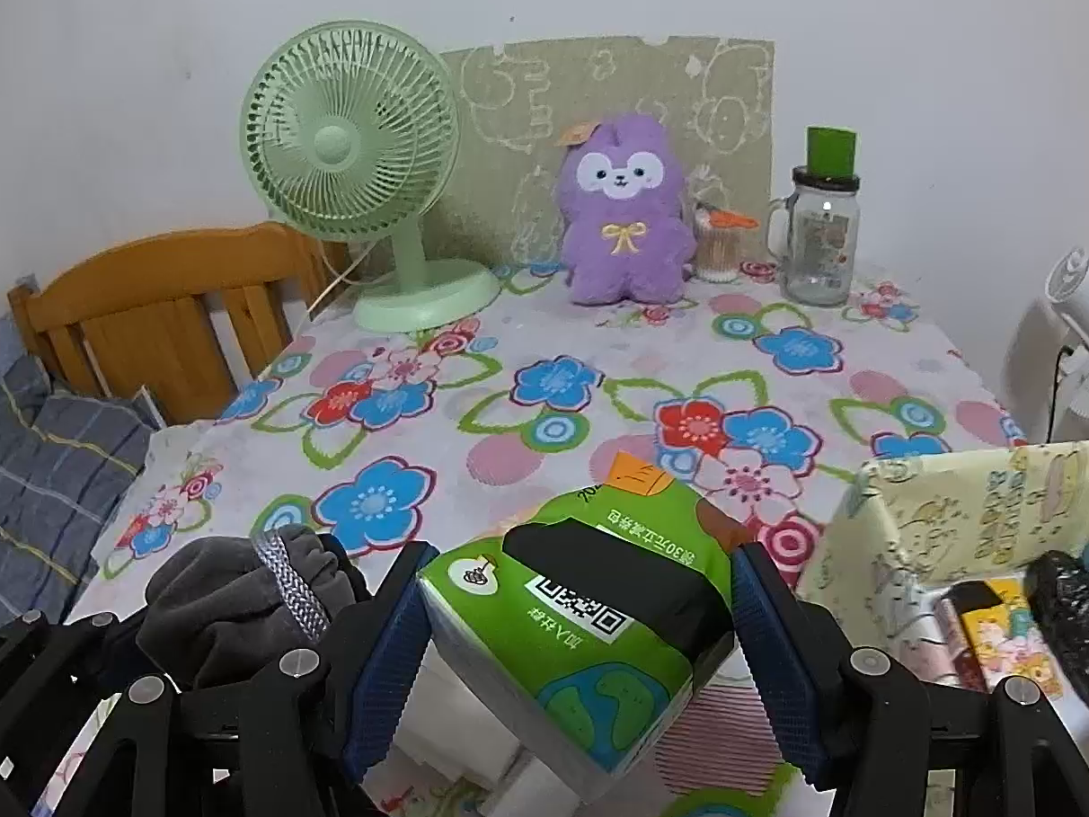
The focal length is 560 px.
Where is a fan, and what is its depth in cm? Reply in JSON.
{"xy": [351, 117], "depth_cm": 38.9}
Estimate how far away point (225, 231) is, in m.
0.653
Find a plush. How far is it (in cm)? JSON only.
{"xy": [621, 186], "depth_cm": 53.4}
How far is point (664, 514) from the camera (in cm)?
12.1
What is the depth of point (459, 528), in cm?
32.0
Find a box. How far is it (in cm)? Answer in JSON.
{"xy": [915, 527], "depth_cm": 20.8}
